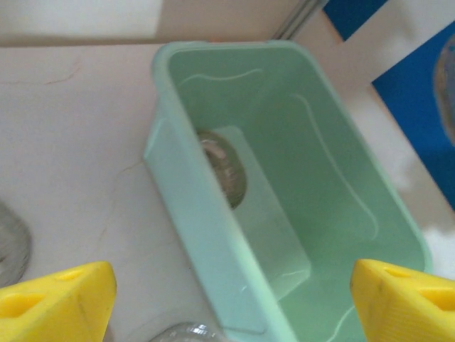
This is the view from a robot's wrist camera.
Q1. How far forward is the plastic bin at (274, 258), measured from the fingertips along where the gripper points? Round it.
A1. 29 cm from the fingertips.

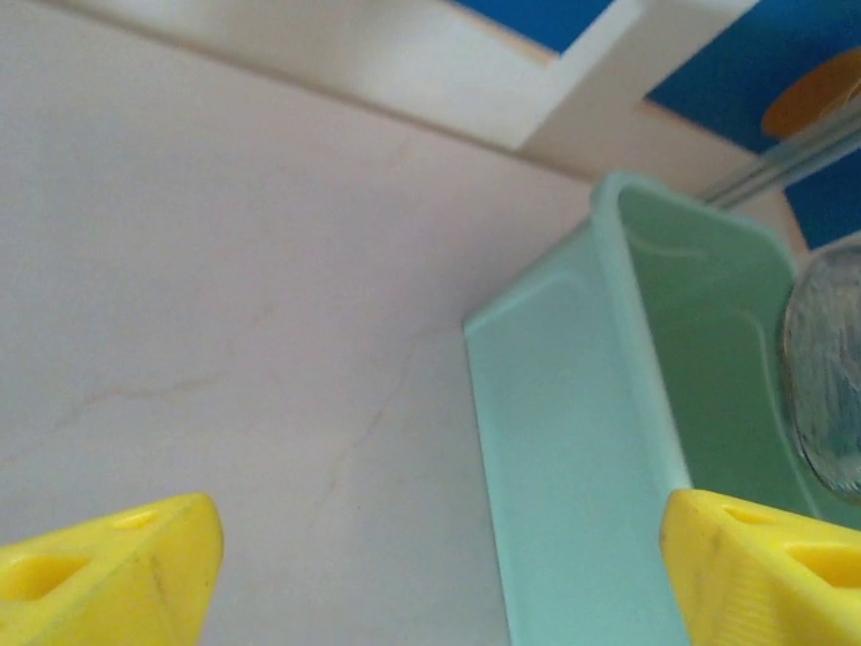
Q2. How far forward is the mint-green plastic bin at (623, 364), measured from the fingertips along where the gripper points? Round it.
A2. 20 cm from the fingertips.

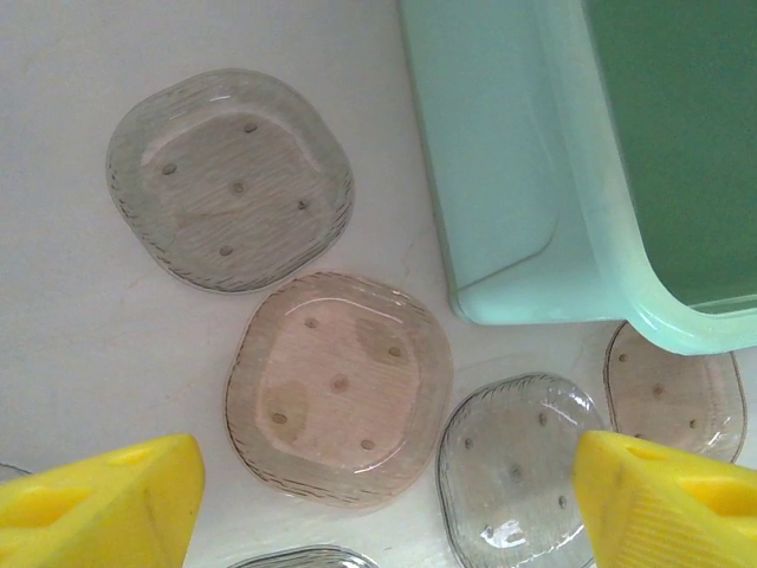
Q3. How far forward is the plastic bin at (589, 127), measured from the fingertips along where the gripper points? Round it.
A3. 11 cm from the fingertips.

